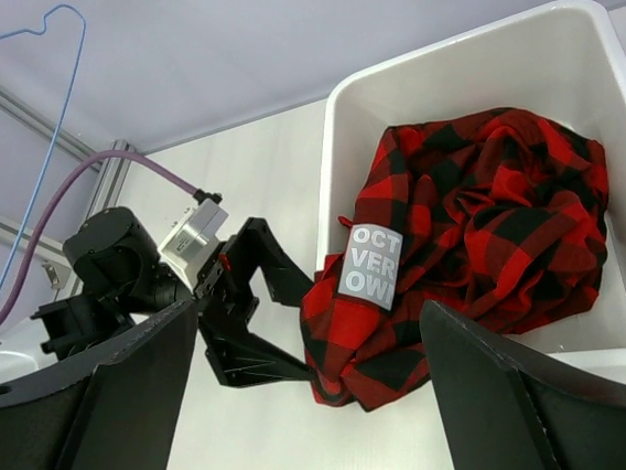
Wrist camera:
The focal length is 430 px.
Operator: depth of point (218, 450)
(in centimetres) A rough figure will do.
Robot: Approximately 55 cm.
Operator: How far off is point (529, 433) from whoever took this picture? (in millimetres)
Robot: I'd estimate 74 mm.
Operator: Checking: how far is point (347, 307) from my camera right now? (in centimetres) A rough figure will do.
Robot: The depth is 35 cm.
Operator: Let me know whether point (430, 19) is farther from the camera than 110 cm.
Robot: Nope.
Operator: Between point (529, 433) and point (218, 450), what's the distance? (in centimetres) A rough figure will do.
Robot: Approximately 56 cm.
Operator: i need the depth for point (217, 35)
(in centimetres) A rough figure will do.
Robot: Roughly 72 cm from the viewpoint.
